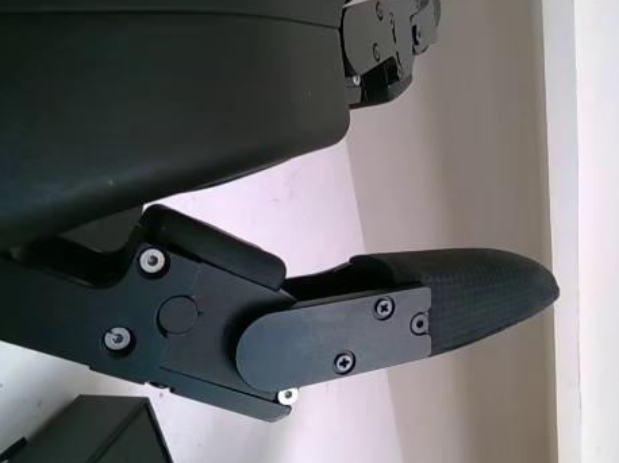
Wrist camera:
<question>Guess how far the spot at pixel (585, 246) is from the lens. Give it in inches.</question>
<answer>I'd say 23.0 inches.</answer>
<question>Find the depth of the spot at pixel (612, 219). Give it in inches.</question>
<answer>That's 22.3 inches.</answer>
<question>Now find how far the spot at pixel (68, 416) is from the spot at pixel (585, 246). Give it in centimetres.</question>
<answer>~55.5 centimetres</answer>
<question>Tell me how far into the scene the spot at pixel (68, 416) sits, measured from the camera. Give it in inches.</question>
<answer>Maybe 7.8 inches.</answer>
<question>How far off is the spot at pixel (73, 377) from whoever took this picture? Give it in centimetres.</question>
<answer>Somewhere near 21.8 centimetres.</answer>
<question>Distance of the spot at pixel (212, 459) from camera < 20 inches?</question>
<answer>Yep</answer>
